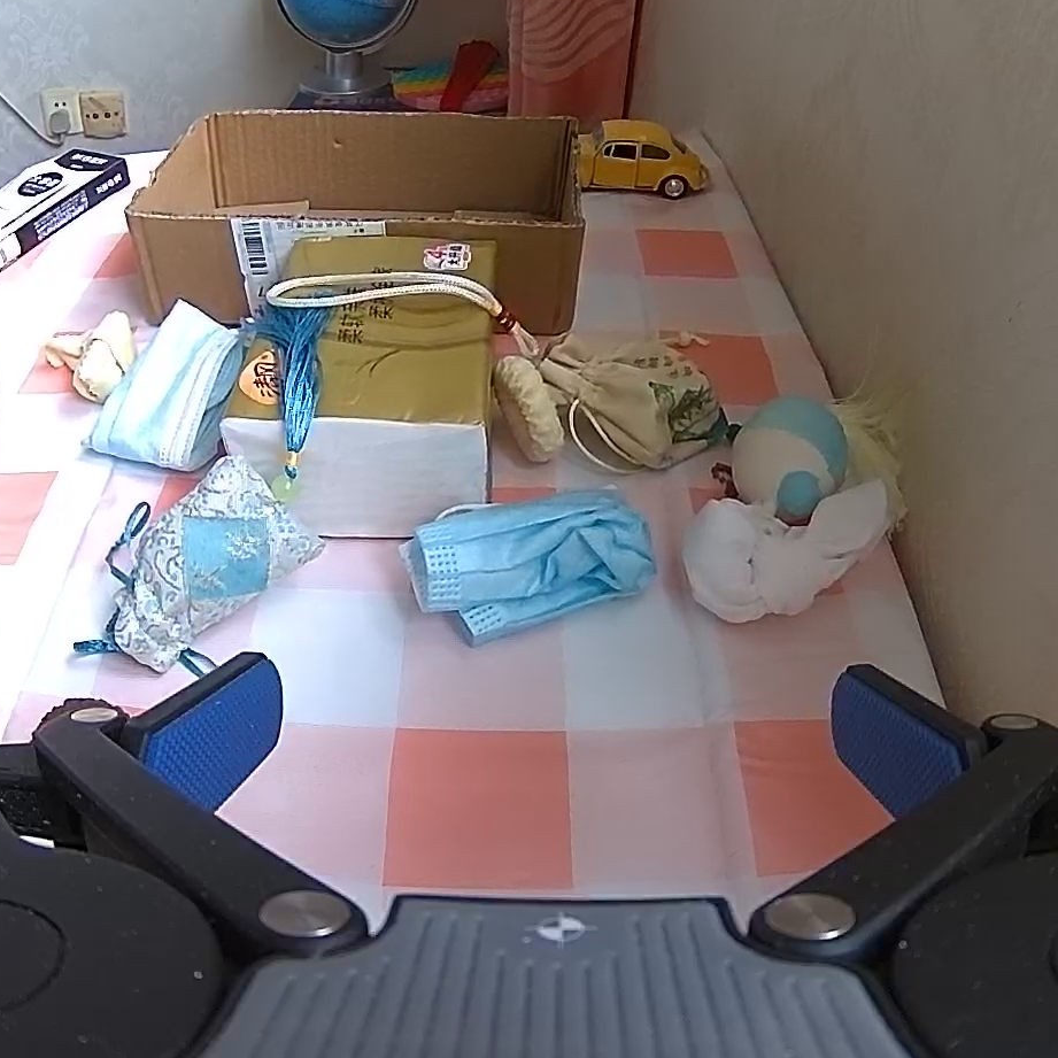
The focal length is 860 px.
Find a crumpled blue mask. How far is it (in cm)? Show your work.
Pixel: (533, 560)
Edge pixels: (414, 593), (644, 520)
Apparent size = √((644 − 414)² + (593 − 520)²) = 241 px
Actual size ≈ 8.4 cm
Depth = focal length × actual size ÷ apparent size = 860 × 8.4 ÷ 241 = 30.0 cm
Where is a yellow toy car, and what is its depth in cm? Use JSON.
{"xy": [642, 157], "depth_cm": 54.6}
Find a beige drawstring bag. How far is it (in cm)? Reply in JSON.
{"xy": [642, 398], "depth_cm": 34.6}
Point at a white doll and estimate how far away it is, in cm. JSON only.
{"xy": [779, 531], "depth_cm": 30.5}
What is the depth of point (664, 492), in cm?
35.5
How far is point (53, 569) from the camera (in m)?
0.300
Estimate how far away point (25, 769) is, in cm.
7.6
